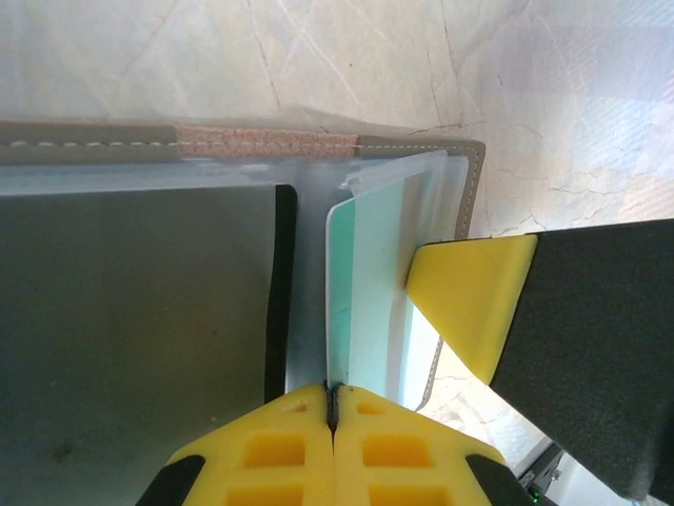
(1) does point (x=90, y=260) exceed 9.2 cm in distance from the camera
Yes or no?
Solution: no
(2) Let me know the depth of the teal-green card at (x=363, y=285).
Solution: 11.1 cm
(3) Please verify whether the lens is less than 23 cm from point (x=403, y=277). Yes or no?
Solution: yes
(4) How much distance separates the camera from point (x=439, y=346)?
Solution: 16.7 cm
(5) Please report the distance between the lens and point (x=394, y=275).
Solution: 12.1 cm
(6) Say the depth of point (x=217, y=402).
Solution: 9.3 cm
